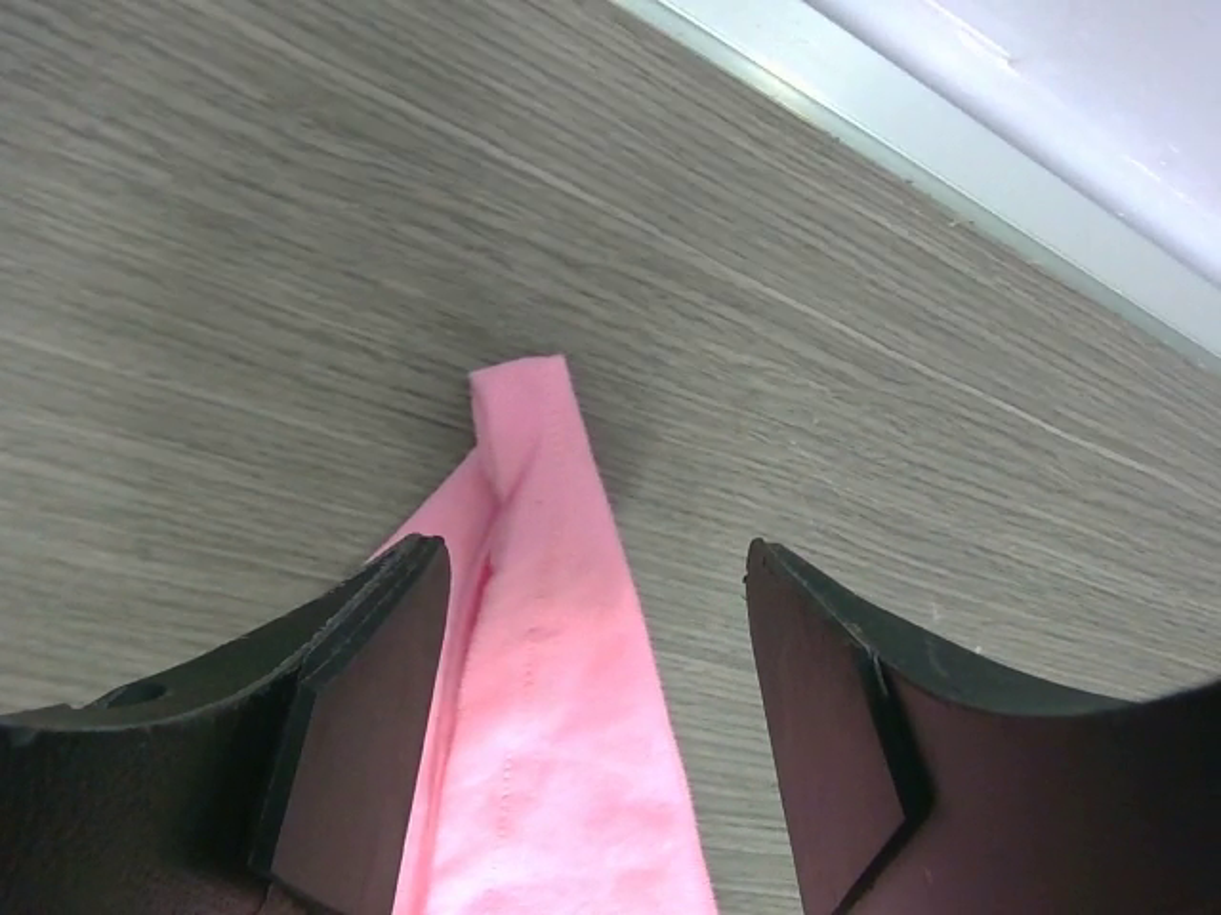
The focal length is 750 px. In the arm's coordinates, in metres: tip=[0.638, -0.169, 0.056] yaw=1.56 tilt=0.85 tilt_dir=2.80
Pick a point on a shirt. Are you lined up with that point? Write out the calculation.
Shirt: at (556, 574)
Spot straight below the gripper: (562, 534)
Error right in the image ≈ -0.001 m
Error up in the image ≈ -0.009 m
Image right, in the arm's axes = (cos(yaw), sin(yaw)) = (cos(1.56), sin(1.56)) = (0.011, 1.000)
Image up, in the arm's axes = (-sin(yaw), cos(yaw)) = (-1.000, 0.011)
Move = error right × image right + error up × image up = -0.001 × (0.011, 1.000) + (-0.009) × (-1.000, 0.011) = (0.009, -0.001) m
New position = tip + move = (0.638, -0.169) + (0.009, -0.001) = (0.647, -0.170) m
Length of the move = √(0.009² + (-0.001)²) = 0.009 m
Lined up (within 0.02 m)? 0.009 < 0.02, so yes
